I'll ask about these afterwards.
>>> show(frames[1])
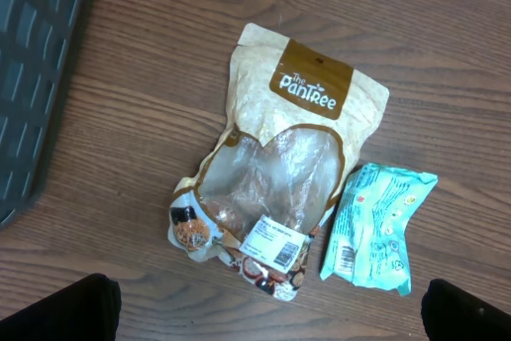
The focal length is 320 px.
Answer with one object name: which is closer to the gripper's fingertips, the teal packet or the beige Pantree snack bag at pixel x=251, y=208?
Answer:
beige Pantree snack bag
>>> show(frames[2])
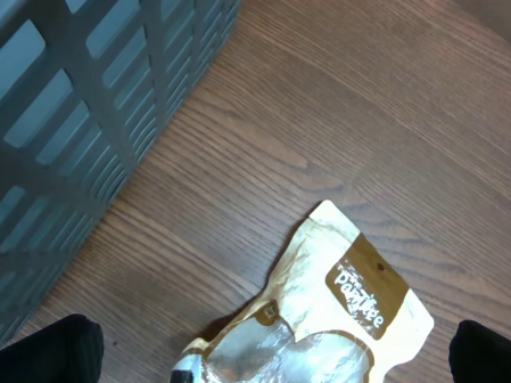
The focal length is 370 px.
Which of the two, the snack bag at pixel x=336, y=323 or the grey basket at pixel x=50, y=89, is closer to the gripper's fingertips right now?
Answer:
grey basket
